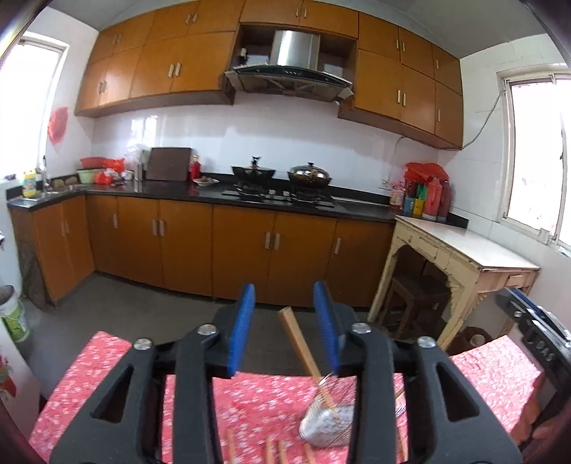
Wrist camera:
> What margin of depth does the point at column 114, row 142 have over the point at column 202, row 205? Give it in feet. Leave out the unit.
1.1
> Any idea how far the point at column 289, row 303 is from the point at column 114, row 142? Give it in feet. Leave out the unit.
7.3
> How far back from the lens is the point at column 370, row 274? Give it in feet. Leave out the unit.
4.7
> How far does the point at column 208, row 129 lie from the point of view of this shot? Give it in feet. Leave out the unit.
5.3
